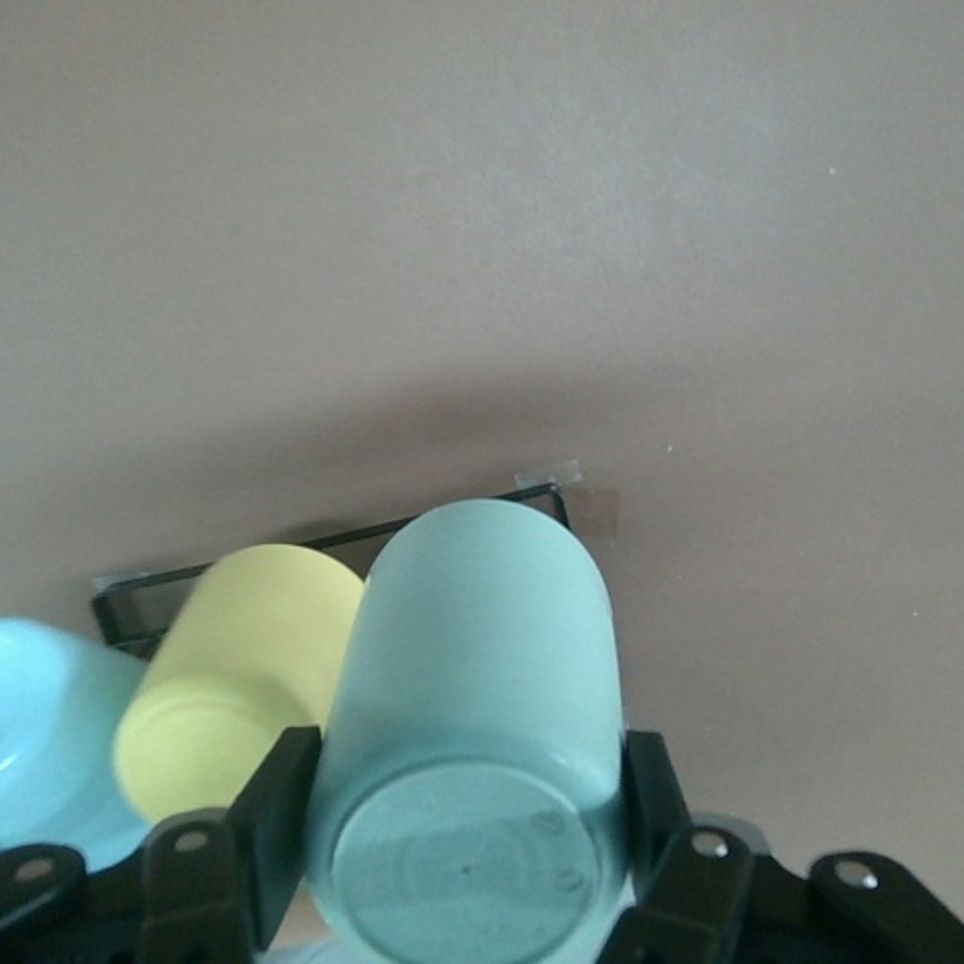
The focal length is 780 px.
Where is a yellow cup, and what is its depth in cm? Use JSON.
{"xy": [246, 667], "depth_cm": 22.8}
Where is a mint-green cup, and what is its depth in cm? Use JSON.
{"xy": [468, 824], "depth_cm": 12.6}
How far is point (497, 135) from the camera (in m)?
0.323
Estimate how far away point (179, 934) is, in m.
0.089
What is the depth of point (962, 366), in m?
0.352
